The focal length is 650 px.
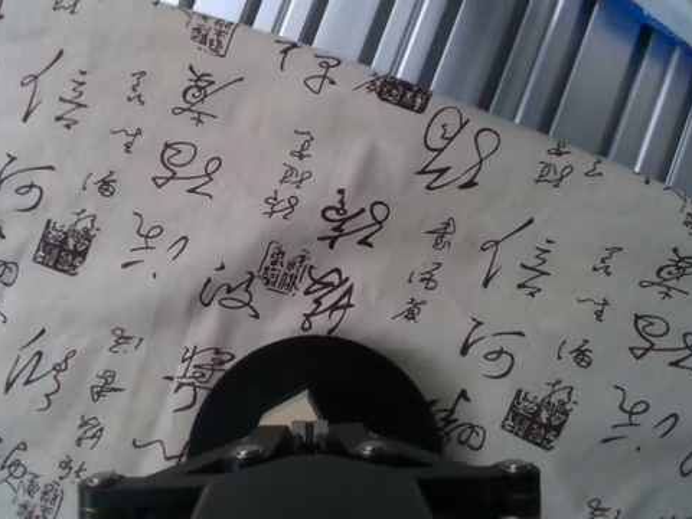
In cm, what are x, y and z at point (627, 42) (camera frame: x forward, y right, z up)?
(41.7, 17.7, 13.6)

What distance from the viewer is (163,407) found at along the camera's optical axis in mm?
395

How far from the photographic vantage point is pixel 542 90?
416 mm

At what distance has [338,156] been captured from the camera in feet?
1.282

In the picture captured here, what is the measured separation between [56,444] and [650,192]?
0.385 m

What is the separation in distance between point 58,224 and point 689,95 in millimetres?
401

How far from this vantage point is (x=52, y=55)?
1.302 feet

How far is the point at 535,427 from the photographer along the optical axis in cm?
39.3

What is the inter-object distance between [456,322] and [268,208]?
13.2 centimetres

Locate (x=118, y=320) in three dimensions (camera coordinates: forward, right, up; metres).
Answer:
(0.395, -0.139, -0.038)

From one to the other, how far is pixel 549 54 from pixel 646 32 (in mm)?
62

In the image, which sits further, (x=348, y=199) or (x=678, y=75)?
(x=678, y=75)

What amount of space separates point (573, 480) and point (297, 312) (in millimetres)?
192

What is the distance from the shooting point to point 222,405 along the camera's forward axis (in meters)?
0.374

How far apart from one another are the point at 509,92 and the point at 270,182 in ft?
0.530

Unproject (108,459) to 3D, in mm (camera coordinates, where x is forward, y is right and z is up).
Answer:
(392, -144, -121)

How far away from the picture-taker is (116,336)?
0.395 m

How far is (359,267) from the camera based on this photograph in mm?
398

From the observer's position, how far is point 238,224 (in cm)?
39.3
